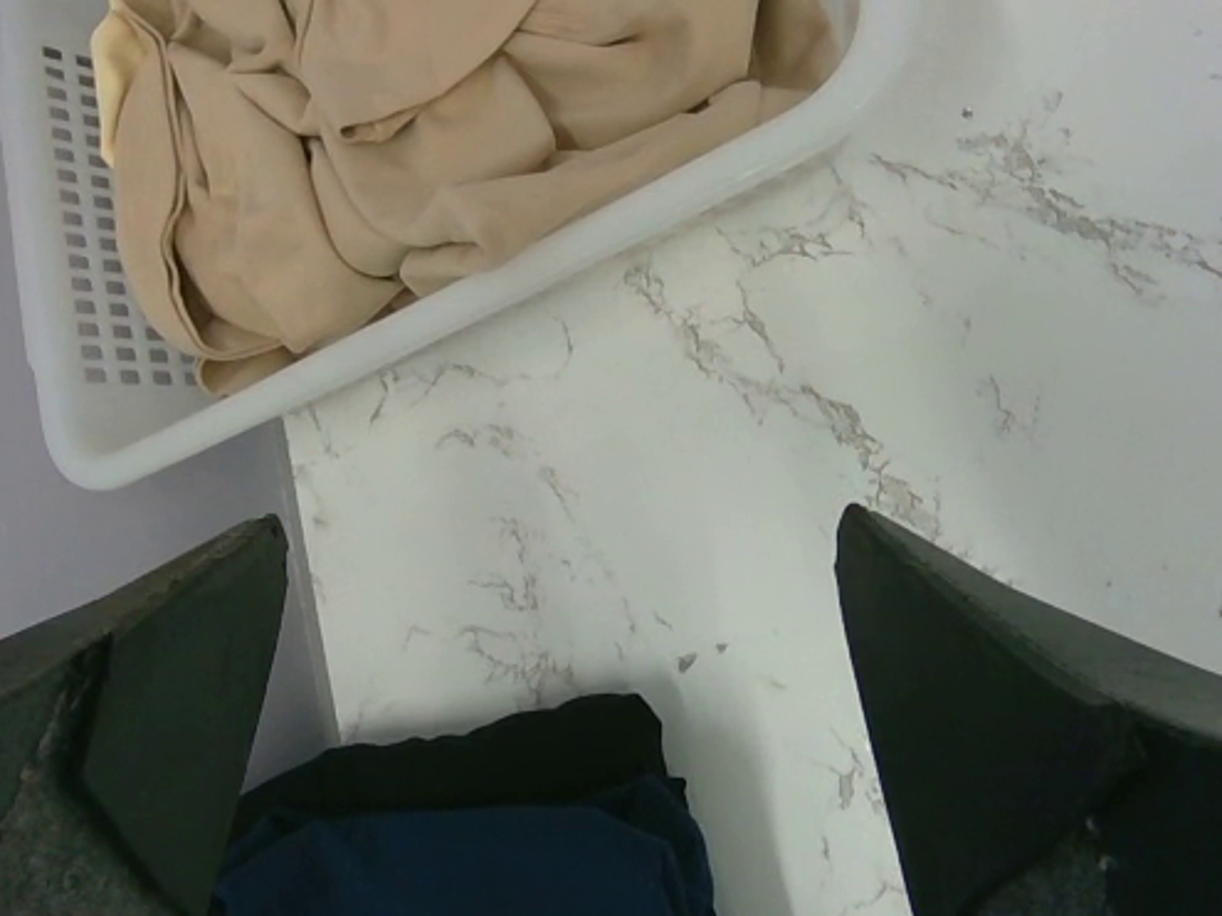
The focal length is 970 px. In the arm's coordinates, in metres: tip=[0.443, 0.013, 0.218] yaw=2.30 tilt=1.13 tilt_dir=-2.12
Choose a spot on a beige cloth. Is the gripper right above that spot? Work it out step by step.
Beige cloth: pixel (396, 45)
Where the gripper would land: (876, 560)
Offset right in the picture ≈ -0.142 m
Offset up in the picture ≈ 0.186 m
Picture right, in the arm's axes = (cos(yaw), sin(yaw)) = (cos(2.30), sin(2.30)) = (-0.666, 0.746)
Picture up, in the arm's axes = (-sin(yaw), cos(yaw)) = (-0.746, -0.666)
Move = offset right × picture right + offset up × picture up = -0.142 × (-0.666, 0.746) + 0.186 × (-0.746, -0.666) = (-0.044, -0.230) m
Goal = tip + move = (0.443, 0.013) + (-0.044, -0.230) = (0.399, -0.217) m
Distance to move = √((-0.044)² + (-0.230)²) = 0.234 m
Lined up (within 0.02 m)? 0.234 ≥ 0.02, so no
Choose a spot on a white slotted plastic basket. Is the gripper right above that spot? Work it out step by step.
White slotted plastic basket: pixel (122, 403)
Where the gripper would land: (876, 560)
Offset right in the picture ≈ -0.277 m
Offset up in the picture ≈ 0.065 m
Picture right, in the arm's axes = (cos(yaw), sin(yaw)) = (cos(2.30), sin(2.30)) = (-0.666, 0.746)
Picture up, in the arm's axes = (-sin(yaw), cos(yaw)) = (-0.746, -0.666)
Move = offset right × picture right + offset up × picture up = -0.277 × (-0.666, 0.746) + 0.065 × (-0.746, -0.666) = (0.136, -0.250) m
Goal = tip + move = (0.443, 0.013) + (0.136, -0.250) = (0.579, -0.237) m
Distance to move = √(0.136² + (-0.250)²) = 0.285 m
Lined up (within 0.02 m)? 0.285 ≥ 0.02, so no
